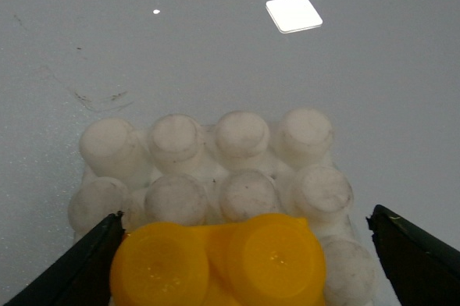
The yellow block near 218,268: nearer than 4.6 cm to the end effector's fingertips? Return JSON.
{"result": true}

